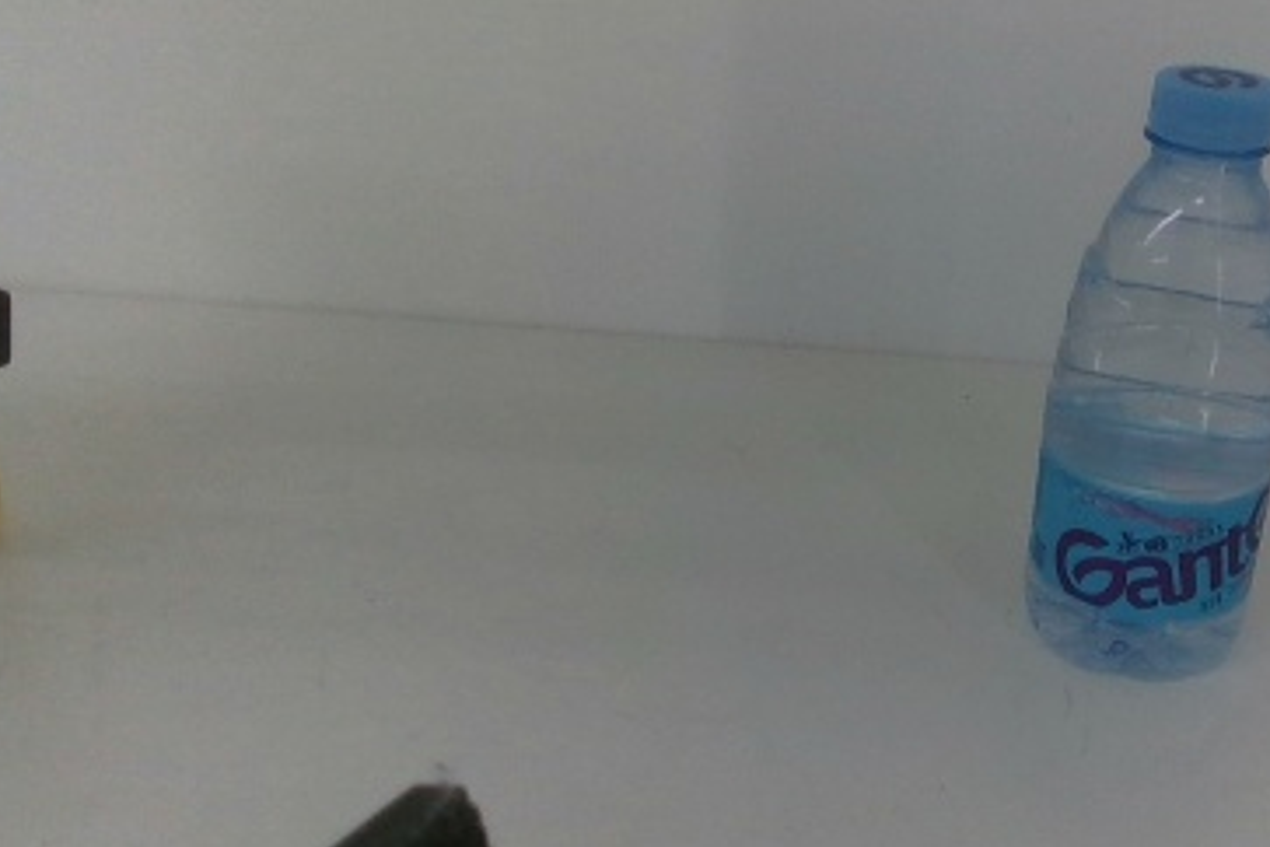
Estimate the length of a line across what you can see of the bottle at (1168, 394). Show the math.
True span ≈ 16.2 cm
Edge pixels: (1114, 669), (1233, 72)
Span in pixels = √((1233 − 1114)² + (669 − 72)²) = 609 px
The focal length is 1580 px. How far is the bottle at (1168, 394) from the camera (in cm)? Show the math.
Distance from the camera = focal length × true span ÷ span in pixels = 1580 × 16.2 ÷ 609 = 42.0 cm
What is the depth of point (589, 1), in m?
0.568
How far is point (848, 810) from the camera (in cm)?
38.4
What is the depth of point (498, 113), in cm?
58.9
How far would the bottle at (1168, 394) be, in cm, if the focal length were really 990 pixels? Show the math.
Distance from the camera = focal length × true span ÷ span in pixels = 990 × 16.2 ÷ 609 = 26.3 cm
